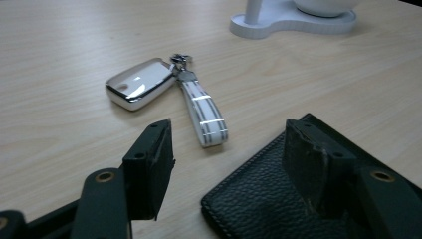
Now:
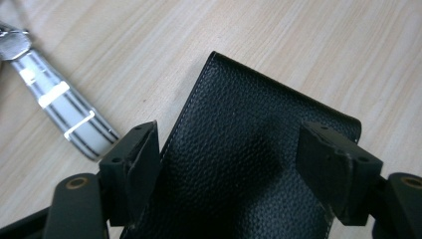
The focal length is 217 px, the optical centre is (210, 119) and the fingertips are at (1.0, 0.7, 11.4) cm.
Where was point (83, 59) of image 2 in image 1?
[218, 97]
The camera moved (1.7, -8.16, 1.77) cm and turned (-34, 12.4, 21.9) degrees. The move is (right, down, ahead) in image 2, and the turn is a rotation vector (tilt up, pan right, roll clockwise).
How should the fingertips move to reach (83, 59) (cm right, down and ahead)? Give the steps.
In image 1: (218, 97)
Lens distortion: small
With the camera's turn undone = (218, 97) rotated by (34, -12.4, -21.9) degrees = (123, -52)
Parallax in y = -52 − 59 = -111 px
Pixels from centre = -52 − 119 = -171 px
Depth = (focal length × move down − pixels from centre × move ahead) ÷ parallax = (217 × (-8.16) − (-171) × 1.77) ÷ (-111) = (-1770.72 − (-302.67)) ÷ (-111) = -1468.05 ÷ (-111) = 13.2 cm
Right of the camera ≈ -7.9 cm
Down from the camera ≈ -3.7 cm
From the fingertips = (right, down, depth) − fingertips = (-7.9, -3.7, 13.2) − (1.0, 0.7, 11.4) = (-8.9, -4.4, 1.8) cm
Would the fingertips close on that exact spot? no
